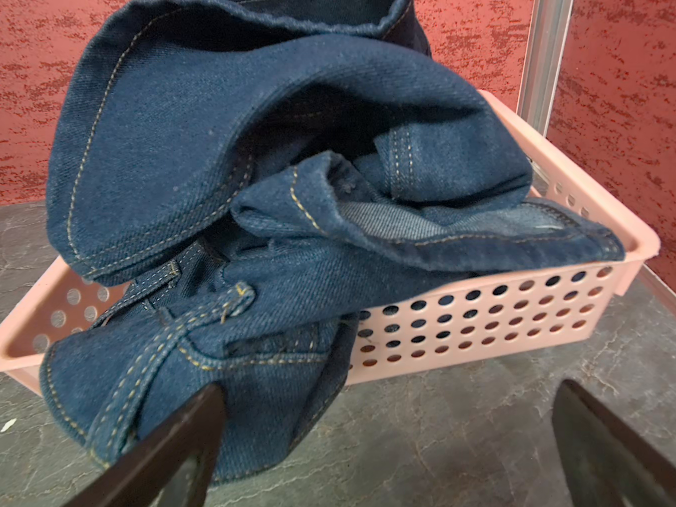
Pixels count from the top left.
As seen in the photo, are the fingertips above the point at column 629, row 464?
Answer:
Yep.
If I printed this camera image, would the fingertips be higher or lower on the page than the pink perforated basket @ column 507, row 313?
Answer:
In the camera image, the fingertips appear lower than the pink perforated basket @ column 507, row 313.
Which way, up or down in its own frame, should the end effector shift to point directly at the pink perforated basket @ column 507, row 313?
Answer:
You'd move down.
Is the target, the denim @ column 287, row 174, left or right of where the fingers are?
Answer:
The answer is left.
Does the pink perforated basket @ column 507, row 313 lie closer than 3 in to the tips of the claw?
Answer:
Nope
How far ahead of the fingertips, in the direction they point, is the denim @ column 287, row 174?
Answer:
About 1.5 in, forward only.
